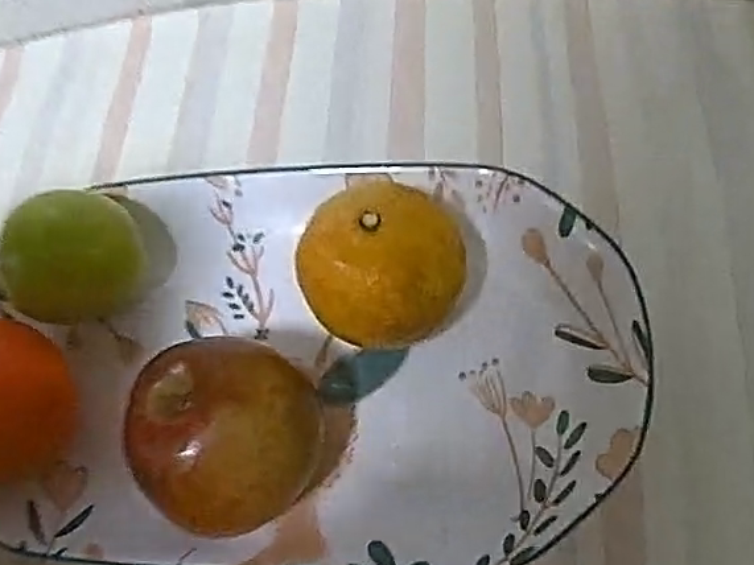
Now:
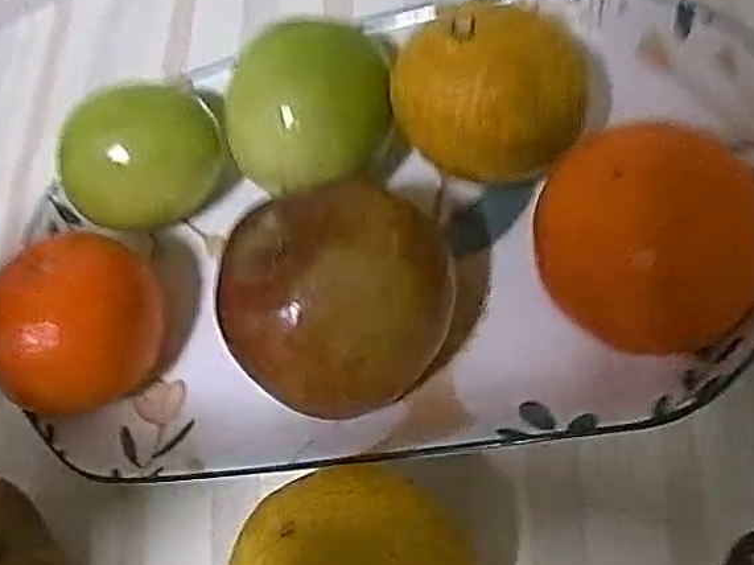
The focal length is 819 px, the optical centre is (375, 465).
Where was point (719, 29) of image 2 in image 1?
[593, 238]
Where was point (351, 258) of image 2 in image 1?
[242, 417]
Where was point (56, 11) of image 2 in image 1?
[5, 59]
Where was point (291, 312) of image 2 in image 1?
[188, 454]
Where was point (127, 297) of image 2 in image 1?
[47, 391]
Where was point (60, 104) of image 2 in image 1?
out of view
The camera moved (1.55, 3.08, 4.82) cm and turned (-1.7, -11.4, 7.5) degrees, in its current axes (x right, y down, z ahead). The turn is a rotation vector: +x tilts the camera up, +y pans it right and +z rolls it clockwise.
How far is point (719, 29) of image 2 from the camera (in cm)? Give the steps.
Match in image 1: (593, 238)
Lens distortion: too large to triangulate
Depth by eye ≈ 20.9 cm
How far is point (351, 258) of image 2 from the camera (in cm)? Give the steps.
Match in image 1: (242, 417)
Lens distortion: small
With the camera's turn undone = (242, 417) rotated by (1.7, 11.4, -7.5) degrees = (399, 400)
Disparity in y = 400 - 258 = 142 px
Pixels from centre = 400 - 465 = -65 px
Depth = (focal length * move down - pixels from centre * move ahead) / disparity = (819 * 3.08 - (-65) * 4.82) / 142 = (2522.52 - (-313.3)) / 142 = 2835.82 / 142 = 20.0 cm
